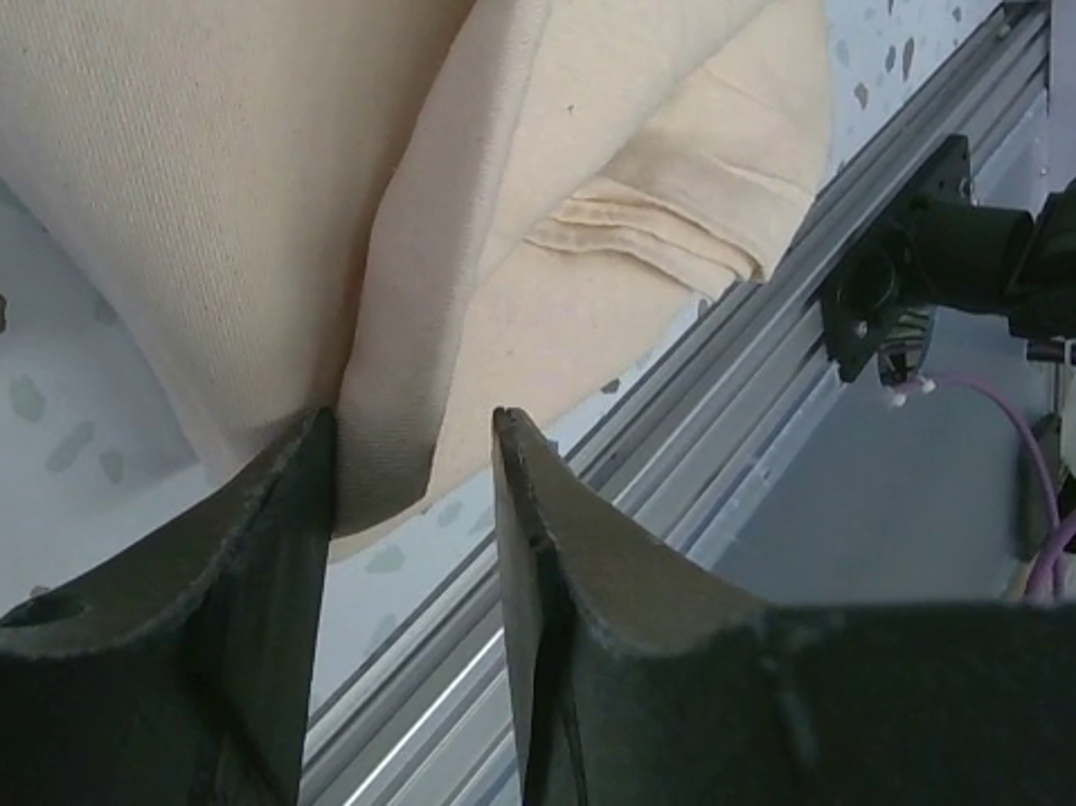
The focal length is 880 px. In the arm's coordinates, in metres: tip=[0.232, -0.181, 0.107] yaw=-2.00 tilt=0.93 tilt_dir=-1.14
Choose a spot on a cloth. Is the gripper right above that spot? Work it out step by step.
Cloth: pixel (383, 458)
Going straight down, the gripper lands at: (165, 312)
Offset right in the picture ≈ -0.011 m (measured parallel to the ground, though from here the point appears right of the landing spot)
Offset up in the picture ≈ -0.002 m
Picture right, in the arm's axes = (cos(yaw), sin(yaw)) = (cos(-2.00), sin(-2.00)) = (-0.416, -0.909)
Picture up, in the arm's axes = (-sin(yaw), cos(yaw)) = (0.909, -0.416)
Move = offset right · picture right + offset up · picture up = -0.011 · (-0.416, -0.909) + (-0.002) · (0.909, -0.416) = (0.003, 0.011) m
New position = tip + move = (0.232, -0.181) + (0.003, 0.011) = (0.235, -0.170) m
Length of the move = √(0.003² + 0.011²) = 0.011 m
Lined up (within 0.02 m)? 0.011 < 0.02, so yes
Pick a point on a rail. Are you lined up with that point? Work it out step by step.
Rail: pixel (788, 334)
Going straight down, the gripper lands at: (165, 312)
Offset right in the picture ≈ 0.344 m
Offset up in the picture ≈ -0.065 m
Picture right, in the arm's axes = (cos(yaw), sin(yaw)) = (cos(-2.00), sin(-2.00)) = (-0.416, -0.909)
Picture up, in the arm's axes = (-sin(yaw), cos(yaw)) = (0.909, -0.416)
Move = offset right · picture right + offset up · picture up = 0.344 · (-0.416, -0.909) + (-0.065) · (0.909, -0.416) = (-0.202, -0.286) m
New position = tip + move = (0.232, -0.181) + (-0.202, -0.286) = (0.030, -0.467) m
Length of the move = √((-0.202)² + (-0.286)²) = 0.350 m
Lined up (within 0.02 m)? 0.350 ≥ 0.02, so no
